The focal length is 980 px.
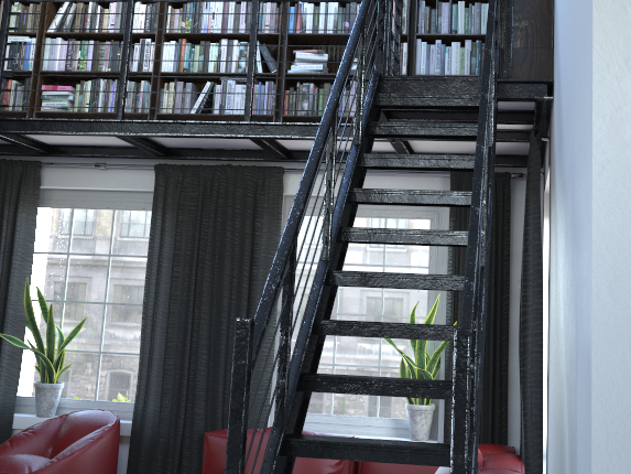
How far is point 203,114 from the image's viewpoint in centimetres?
676

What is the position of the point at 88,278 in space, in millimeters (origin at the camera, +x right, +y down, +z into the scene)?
(-1637, 287, 7286)

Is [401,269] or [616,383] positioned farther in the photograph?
[401,269]

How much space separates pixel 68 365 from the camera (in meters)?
7.10

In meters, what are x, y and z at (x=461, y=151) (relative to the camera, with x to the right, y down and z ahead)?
(0.99, -0.57, 6.51)

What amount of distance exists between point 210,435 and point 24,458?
3.67 ft

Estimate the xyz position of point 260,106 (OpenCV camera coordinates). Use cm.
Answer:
(-38, -90, 671)

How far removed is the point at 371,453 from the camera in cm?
296

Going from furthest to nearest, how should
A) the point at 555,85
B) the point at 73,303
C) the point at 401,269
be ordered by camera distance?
the point at 73,303 → the point at 401,269 → the point at 555,85

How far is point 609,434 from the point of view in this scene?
1.93 metres

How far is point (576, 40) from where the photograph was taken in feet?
8.63

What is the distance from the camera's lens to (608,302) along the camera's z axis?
1.96 metres

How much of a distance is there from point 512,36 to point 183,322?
3.31m

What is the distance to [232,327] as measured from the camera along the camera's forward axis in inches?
267

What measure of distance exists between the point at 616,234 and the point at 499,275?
450 centimetres

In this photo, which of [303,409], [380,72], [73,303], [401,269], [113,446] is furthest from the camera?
[73,303]

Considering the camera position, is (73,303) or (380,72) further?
(73,303)

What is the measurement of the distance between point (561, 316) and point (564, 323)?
26 centimetres

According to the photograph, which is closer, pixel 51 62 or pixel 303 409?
pixel 303 409

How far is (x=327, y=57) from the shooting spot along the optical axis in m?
6.68

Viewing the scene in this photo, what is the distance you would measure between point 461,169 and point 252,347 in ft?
6.13

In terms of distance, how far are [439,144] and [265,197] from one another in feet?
4.24

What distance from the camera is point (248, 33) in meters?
6.75
